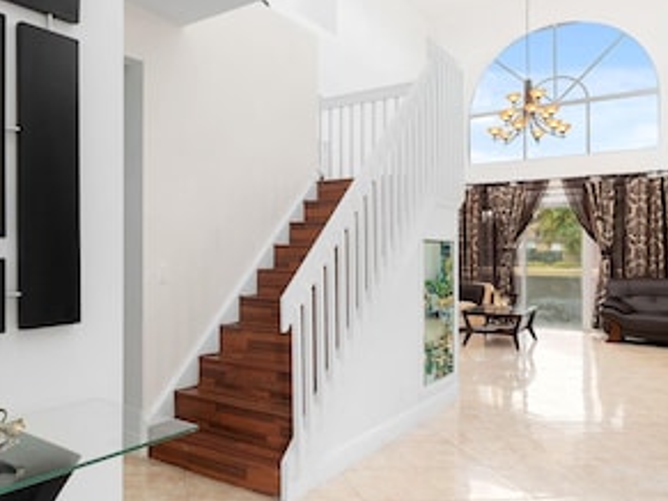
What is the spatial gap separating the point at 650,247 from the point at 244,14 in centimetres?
744

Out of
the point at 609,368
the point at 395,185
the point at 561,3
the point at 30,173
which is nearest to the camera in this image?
the point at 30,173

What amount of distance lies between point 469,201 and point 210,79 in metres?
7.28

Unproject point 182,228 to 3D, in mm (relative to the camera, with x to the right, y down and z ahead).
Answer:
(-1082, -152, 4356)

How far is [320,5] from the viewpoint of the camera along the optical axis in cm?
702

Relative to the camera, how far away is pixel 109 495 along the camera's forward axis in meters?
1.99

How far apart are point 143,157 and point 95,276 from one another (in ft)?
7.23

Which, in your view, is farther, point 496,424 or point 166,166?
point 496,424

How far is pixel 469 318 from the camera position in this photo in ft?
32.4

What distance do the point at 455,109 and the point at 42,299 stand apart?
4572 millimetres

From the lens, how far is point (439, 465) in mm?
3989

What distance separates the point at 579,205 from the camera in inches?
419

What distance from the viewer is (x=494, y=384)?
641cm

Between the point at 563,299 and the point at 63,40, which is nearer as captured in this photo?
the point at 63,40

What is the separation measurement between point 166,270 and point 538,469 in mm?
2541

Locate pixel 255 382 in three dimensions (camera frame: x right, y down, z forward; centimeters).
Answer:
(-50, 82, 392)

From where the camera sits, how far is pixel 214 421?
12.5 feet

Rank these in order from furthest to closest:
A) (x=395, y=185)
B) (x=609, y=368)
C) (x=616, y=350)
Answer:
(x=616, y=350) > (x=609, y=368) > (x=395, y=185)

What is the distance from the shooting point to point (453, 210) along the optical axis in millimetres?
5735

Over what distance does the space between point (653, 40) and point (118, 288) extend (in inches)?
407

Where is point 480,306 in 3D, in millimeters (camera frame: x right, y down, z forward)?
(1881, 764, 9301)

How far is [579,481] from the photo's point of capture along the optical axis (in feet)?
12.7

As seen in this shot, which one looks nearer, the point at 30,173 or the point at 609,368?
the point at 30,173
